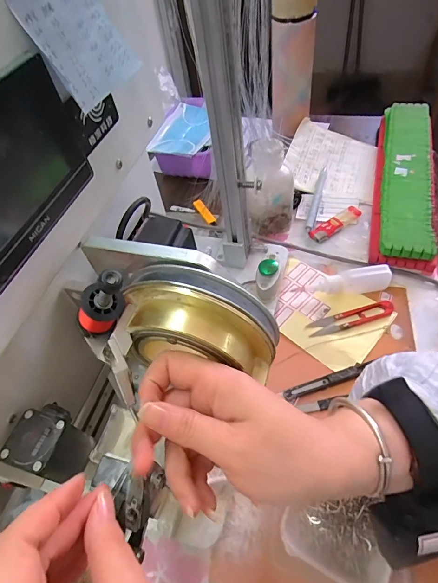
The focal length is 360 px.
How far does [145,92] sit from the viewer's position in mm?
330

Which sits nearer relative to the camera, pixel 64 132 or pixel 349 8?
pixel 64 132

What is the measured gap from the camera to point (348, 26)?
1.448 m

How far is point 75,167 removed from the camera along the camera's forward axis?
252 millimetres

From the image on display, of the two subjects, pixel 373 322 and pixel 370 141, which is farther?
pixel 370 141

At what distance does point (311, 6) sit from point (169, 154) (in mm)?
272

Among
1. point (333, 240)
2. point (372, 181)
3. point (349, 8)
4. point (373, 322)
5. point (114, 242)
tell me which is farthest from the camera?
point (349, 8)

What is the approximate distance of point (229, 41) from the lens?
282 millimetres

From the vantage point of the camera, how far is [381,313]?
1.379 ft

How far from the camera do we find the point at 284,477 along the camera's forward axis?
0.622 feet

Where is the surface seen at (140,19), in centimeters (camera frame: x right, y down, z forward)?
(-6.6, -22.8, 30.1)

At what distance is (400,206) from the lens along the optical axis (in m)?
0.472

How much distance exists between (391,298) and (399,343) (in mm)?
64

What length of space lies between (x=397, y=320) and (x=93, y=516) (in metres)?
0.369

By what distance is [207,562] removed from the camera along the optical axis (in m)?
0.302

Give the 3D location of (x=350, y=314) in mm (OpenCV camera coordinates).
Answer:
(155, 27, 424)

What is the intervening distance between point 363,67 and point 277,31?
148.9cm

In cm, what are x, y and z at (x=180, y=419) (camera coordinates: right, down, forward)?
(-2.2, 7.4, 20.7)

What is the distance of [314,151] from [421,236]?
0.242m

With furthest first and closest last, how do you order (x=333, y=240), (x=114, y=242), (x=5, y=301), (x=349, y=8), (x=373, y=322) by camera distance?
(x=349, y=8)
(x=333, y=240)
(x=373, y=322)
(x=114, y=242)
(x=5, y=301)

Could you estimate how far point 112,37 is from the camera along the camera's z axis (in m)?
0.253

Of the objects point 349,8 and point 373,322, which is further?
point 349,8

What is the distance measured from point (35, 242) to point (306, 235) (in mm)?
380
